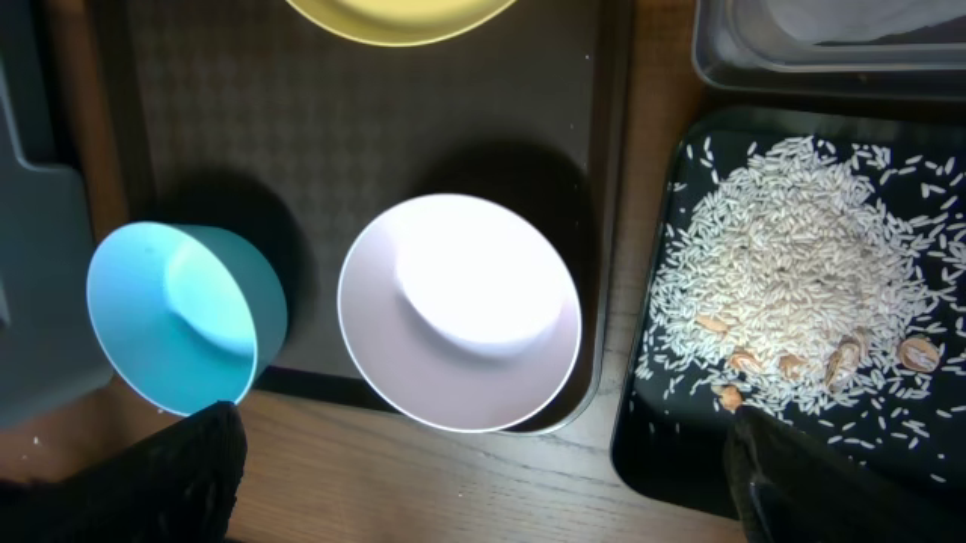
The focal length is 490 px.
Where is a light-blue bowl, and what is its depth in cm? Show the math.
Pixel: (186, 296)
Edges: (91, 319), (286, 319)
Apparent span = 286 - 91 = 195 px
Physical span ≈ 11.9 cm
Depth = focal length × physical span / apparent span = 490 × 11.9 / 195 = 29.9 cm
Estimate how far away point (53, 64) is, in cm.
31.2
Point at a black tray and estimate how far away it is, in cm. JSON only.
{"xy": [666, 457], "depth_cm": 26.5}
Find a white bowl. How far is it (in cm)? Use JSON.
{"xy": [461, 303], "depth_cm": 27.4}
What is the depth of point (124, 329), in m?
0.31
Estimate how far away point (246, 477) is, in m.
0.37
